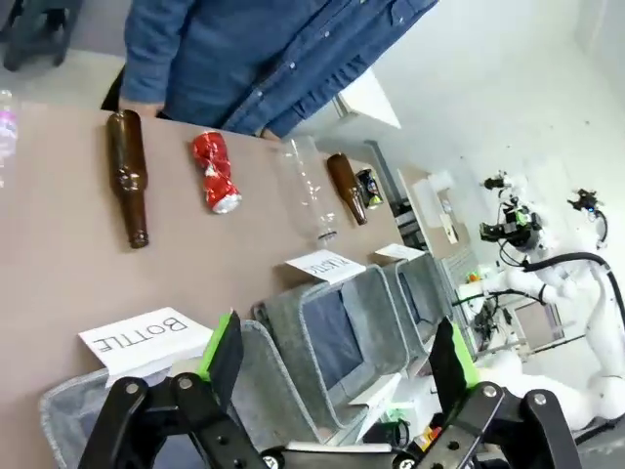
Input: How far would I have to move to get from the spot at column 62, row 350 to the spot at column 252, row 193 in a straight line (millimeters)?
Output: 433
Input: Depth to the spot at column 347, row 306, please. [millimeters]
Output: 732
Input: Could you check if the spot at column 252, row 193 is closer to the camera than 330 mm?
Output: no
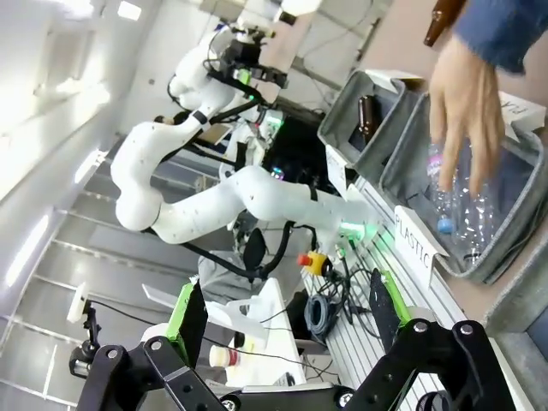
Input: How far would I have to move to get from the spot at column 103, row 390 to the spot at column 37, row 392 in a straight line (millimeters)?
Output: 2585
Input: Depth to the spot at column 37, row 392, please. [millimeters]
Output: 1530
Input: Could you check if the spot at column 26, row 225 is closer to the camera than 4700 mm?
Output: yes
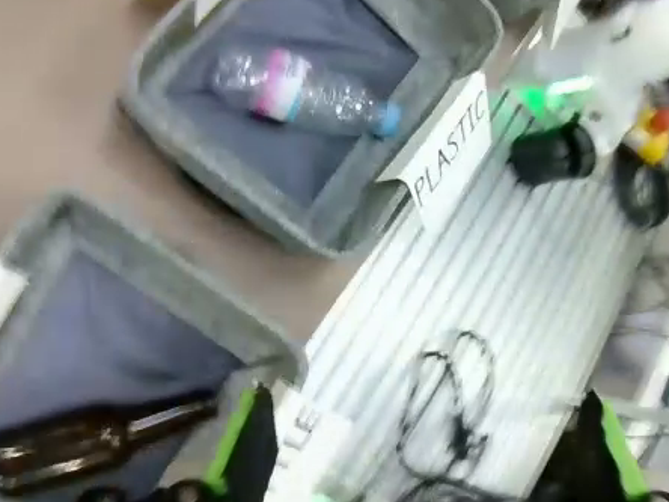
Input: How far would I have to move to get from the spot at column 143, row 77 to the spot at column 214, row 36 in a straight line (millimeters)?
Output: 96
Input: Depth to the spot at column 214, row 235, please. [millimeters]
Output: 456
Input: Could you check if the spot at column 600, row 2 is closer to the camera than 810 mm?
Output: no
